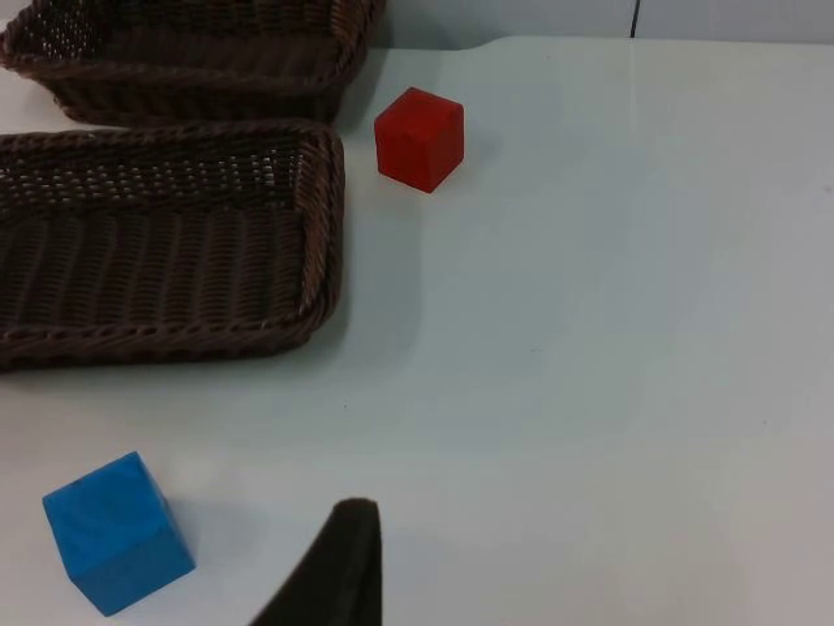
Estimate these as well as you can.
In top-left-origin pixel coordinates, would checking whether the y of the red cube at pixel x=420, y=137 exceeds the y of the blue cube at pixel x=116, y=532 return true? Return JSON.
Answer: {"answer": "no"}
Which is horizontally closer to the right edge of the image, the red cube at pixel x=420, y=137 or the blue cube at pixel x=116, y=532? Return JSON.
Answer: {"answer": "the red cube"}
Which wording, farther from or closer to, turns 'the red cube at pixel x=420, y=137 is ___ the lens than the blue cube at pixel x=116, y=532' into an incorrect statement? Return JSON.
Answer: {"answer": "closer to"}
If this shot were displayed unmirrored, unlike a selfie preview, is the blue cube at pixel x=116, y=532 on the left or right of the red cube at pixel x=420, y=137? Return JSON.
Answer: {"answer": "left"}
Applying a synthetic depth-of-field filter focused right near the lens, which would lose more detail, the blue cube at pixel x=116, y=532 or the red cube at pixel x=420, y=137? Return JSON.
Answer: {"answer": "the red cube"}
